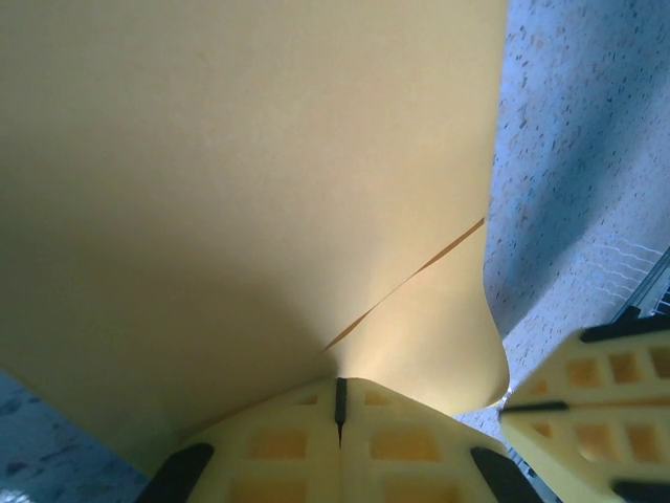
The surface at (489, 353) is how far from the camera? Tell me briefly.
The surface at (489, 353) sits about 140 mm away.

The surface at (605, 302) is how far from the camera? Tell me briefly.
The surface at (605, 302) sits about 303 mm away.

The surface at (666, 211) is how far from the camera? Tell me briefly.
The surface at (666, 211) sits about 336 mm away.

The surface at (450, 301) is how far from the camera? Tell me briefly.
The surface at (450, 301) sits about 113 mm away.

